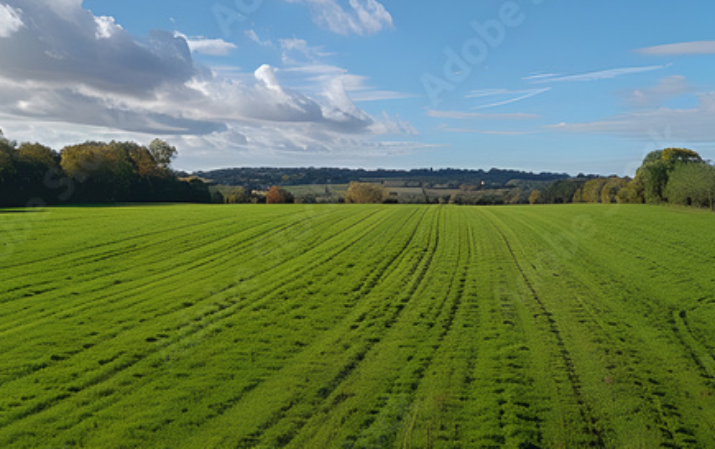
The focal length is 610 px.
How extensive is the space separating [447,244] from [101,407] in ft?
95.7

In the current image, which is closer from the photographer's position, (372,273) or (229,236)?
(372,273)

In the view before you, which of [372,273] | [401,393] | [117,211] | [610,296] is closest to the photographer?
[401,393]

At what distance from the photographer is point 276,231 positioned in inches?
1833

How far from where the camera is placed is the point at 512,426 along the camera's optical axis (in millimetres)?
10164

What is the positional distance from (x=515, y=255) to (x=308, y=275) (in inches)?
502

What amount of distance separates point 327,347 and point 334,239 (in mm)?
25943

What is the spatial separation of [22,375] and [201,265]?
1556 cm

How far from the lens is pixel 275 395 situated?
1186cm

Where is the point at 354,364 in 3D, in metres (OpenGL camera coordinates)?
(0.00, -3.22, -13.73)

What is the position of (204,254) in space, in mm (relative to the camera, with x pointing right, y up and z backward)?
(-7892, -1686, -32860)

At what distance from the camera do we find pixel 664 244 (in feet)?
117

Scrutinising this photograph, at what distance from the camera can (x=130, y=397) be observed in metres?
11.8

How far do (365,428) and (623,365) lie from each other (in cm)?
668

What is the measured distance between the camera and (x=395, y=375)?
12943 millimetres

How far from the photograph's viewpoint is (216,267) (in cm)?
2808

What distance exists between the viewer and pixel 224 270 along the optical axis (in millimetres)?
26992

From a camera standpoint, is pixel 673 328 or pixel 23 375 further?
pixel 673 328

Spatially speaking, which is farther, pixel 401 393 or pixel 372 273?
pixel 372 273

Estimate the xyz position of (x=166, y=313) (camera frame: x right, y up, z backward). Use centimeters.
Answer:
(-562, -274, -1871)

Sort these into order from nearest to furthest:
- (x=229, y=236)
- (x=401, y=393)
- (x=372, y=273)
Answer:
1. (x=401, y=393)
2. (x=372, y=273)
3. (x=229, y=236)

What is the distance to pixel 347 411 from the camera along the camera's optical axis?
36.2 ft

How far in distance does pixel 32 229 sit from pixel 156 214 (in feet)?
64.9
